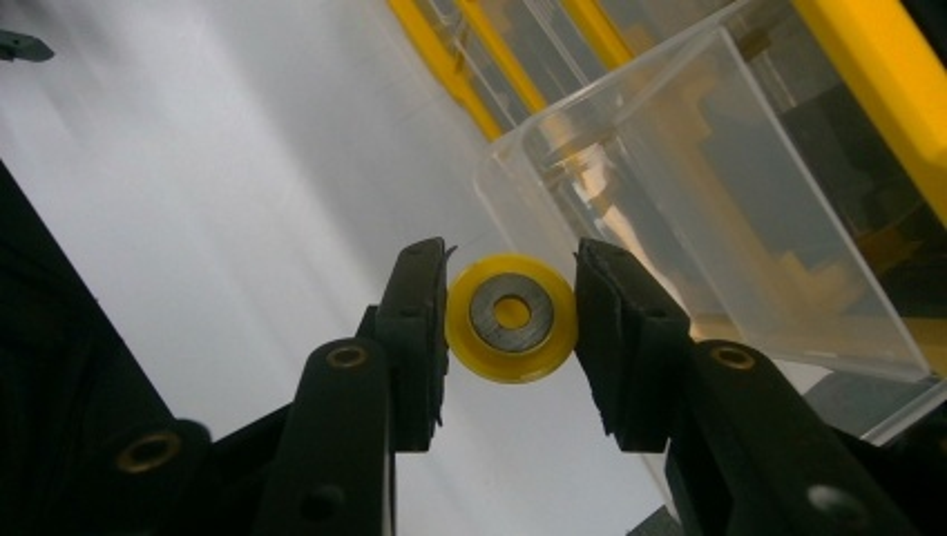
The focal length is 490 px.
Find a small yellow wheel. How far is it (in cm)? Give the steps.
Position in the image: (510, 329)
Edge pixels: (447, 319), (575, 319)
Span in the image = 575 − 447 = 128 px
True span ≈ 2.4 cm
Distance = focal length × true span ÷ span in the image = 490 × 2.4 ÷ 128 = 9.2 cm
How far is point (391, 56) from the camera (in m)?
0.42
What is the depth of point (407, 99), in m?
0.42
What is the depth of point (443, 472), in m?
0.40
